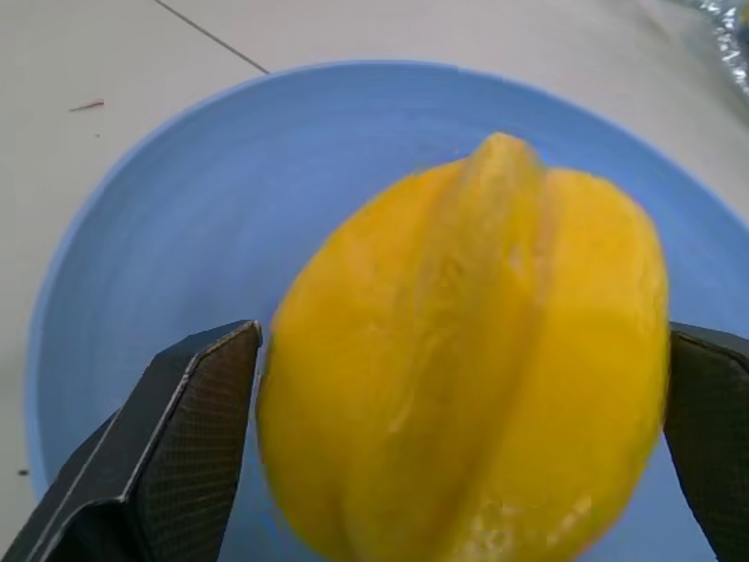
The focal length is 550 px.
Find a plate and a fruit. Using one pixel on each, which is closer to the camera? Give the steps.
Plate: at (195, 233), depth ≈ 15.6 cm
Fruit: at (463, 391), depth ≈ 6.8 cm
Depths: 6.8 < 15.6
Closer to the camera: fruit
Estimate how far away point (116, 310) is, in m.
0.133
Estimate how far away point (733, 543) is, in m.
0.072
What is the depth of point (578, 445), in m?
0.069
